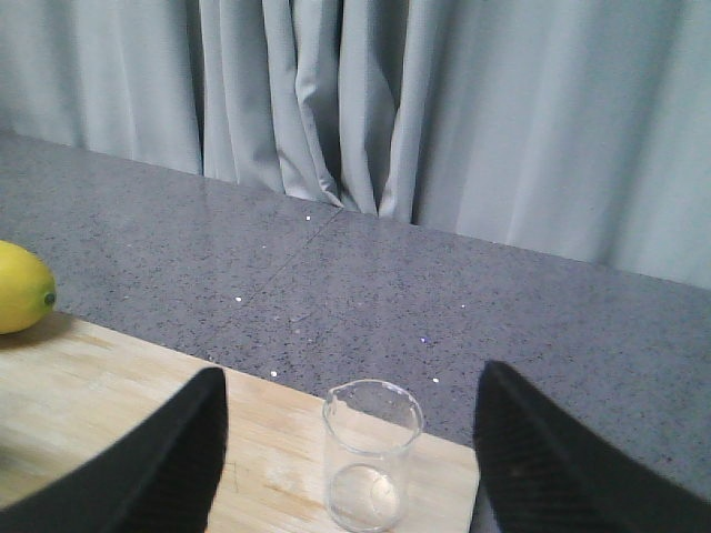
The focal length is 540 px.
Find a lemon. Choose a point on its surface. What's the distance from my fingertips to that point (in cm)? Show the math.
Where the fingertips would meet: at (362, 402), depth ~ 11.7 cm
Lemon: at (28, 294), depth ~ 36.1 cm
Forward = object depth - fingertip depth = 36.1 - 11.7 = 24.4 cm
Right of the fingertips ~ -21.8 cm
Down from the fingertips ~ -0.5 cm
Straight-line distance = sqrt(forward**2 + right**2 + down**2) = sqrt(24.4**2 + (-21.8)**2 + (-0.5)**2) = 32.7 cm
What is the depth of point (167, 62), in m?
0.67
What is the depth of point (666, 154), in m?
0.54
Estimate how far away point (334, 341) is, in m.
0.44
